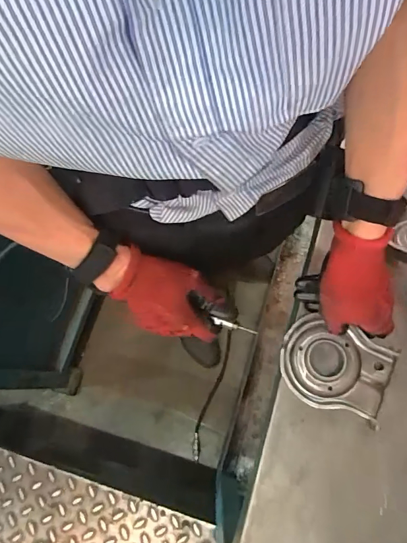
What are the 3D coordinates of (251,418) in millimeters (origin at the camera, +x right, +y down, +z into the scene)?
(122, 370, 992)

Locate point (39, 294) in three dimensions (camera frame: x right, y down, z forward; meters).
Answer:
(-0.386, 0.054, 0.918)

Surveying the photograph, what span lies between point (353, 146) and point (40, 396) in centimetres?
117.0

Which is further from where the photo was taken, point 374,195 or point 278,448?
point 278,448

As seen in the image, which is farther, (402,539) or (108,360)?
(108,360)

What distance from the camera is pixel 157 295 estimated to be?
16.03 inches

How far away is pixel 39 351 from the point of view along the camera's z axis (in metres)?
0.931

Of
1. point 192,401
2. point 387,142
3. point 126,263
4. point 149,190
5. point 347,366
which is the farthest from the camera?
point 192,401

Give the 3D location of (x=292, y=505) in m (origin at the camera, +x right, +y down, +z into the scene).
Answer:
(0.095, 0.247, 0.420)

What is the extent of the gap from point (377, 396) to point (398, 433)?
0.046 meters

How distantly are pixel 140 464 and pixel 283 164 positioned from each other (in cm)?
106.4

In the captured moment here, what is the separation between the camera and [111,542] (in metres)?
0.803

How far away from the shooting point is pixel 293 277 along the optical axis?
109.6cm

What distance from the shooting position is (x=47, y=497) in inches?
32.66

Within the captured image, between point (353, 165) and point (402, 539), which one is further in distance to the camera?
point (402, 539)

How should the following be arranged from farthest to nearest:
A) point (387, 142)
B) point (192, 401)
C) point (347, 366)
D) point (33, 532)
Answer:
point (192, 401) → point (33, 532) → point (347, 366) → point (387, 142)

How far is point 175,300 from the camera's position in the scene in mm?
407

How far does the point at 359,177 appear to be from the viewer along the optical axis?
0.319m

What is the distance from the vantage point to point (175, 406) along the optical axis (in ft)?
3.821

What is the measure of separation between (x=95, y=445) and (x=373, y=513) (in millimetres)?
917

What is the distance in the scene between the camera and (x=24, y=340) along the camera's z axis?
875 mm

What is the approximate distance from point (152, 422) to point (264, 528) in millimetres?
779

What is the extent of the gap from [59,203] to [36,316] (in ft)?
2.056
